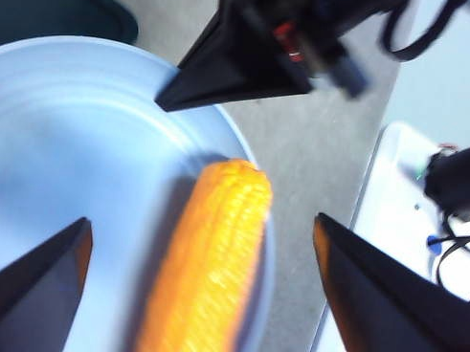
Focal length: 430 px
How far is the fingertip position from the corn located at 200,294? 10.5 cm
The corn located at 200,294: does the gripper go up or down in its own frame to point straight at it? down
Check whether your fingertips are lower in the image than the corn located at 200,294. no
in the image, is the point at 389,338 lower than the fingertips yes
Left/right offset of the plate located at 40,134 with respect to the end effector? 8.8 cm left
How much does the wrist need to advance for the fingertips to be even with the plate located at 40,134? 11.0 cm
